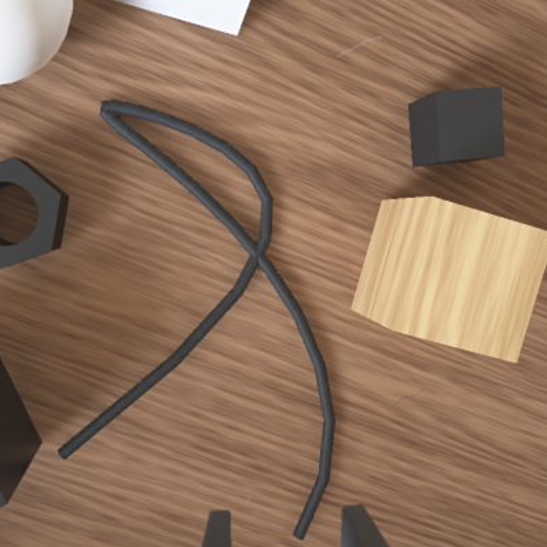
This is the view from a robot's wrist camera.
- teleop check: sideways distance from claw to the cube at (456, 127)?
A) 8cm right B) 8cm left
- A
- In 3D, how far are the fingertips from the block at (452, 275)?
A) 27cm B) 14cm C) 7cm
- B
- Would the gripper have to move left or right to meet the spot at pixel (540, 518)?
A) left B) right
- B
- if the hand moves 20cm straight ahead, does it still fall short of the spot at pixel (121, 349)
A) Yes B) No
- B
